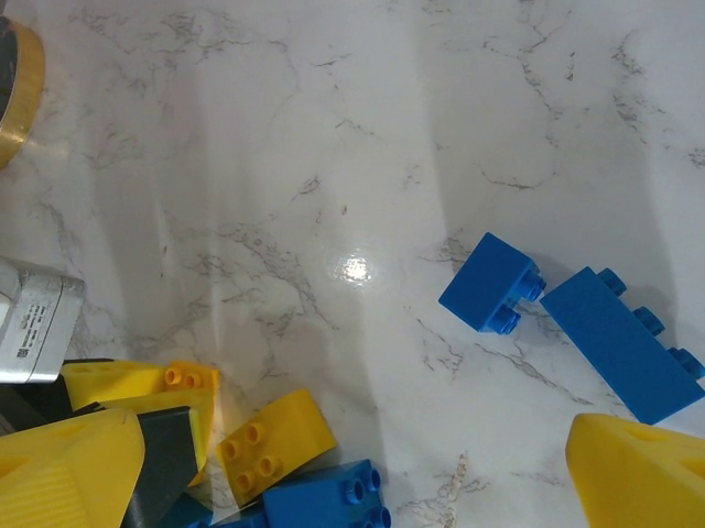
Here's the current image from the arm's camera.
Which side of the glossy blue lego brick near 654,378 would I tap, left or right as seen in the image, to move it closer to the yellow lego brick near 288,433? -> right
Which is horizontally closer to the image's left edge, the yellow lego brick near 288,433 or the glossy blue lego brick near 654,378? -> the yellow lego brick
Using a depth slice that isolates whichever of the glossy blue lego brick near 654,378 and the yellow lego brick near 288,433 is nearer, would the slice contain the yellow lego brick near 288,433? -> no
